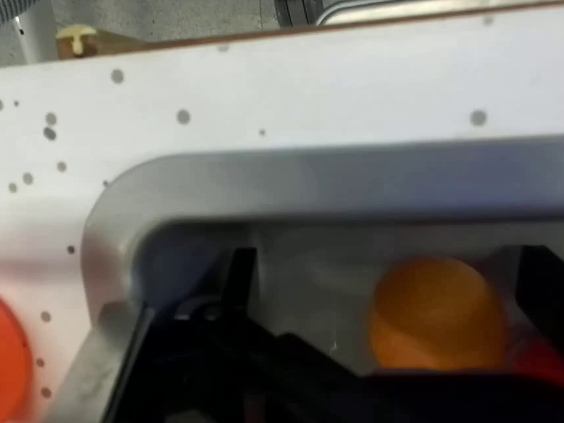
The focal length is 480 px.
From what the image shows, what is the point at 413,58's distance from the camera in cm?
9.5

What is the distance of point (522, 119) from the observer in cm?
9.1

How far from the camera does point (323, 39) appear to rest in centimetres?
10.0

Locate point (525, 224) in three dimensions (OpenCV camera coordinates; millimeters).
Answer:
(73, 4, 140)

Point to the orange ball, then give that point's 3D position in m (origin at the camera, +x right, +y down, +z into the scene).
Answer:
(435,321), at (0.040, 0.029, 0.124)

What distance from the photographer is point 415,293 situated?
129 millimetres

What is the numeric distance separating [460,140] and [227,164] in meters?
0.049

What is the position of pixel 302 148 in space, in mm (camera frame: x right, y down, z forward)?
(4, -14, 104)

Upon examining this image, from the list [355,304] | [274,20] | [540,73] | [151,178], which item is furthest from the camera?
[274,20]

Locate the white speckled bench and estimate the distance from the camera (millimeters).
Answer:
[317,91], 102 millimeters

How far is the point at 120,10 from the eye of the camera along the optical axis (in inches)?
27.53

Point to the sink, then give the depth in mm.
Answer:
(349, 183), 101 mm

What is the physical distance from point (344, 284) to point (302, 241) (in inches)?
0.79

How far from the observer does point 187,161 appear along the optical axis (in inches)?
4.31

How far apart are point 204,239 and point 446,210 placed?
0.238 feet

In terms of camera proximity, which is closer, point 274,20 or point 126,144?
point 126,144

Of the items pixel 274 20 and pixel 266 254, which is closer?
pixel 266 254

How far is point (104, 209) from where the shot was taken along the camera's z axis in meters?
0.116

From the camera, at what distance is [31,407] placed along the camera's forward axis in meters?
0.142

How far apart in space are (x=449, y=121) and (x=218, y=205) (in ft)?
0.172
